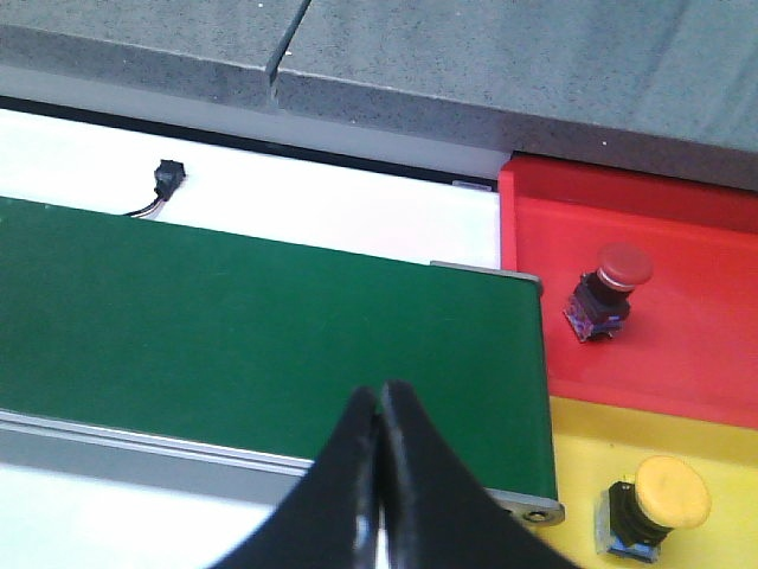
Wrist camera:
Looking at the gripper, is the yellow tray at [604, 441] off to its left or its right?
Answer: right
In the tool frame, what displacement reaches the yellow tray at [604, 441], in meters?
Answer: 0.148 m to the right, 0.168 m down, 0.219 m forward
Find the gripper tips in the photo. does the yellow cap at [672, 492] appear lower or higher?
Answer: lower
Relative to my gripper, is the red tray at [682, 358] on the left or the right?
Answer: right
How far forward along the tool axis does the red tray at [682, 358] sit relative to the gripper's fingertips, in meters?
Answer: approx. 0.284 m
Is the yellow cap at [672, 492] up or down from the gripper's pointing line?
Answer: down
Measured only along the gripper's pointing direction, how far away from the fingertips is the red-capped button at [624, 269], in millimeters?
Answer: approx. 265 mm
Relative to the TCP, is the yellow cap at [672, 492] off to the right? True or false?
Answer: true
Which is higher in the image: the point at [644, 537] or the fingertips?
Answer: the fingertips
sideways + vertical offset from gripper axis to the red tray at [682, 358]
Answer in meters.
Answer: 0.227 m to the right, 0.143 m down
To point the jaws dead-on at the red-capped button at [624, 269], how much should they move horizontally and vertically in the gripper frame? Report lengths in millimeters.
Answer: 165 mm to the right, 64 mm down
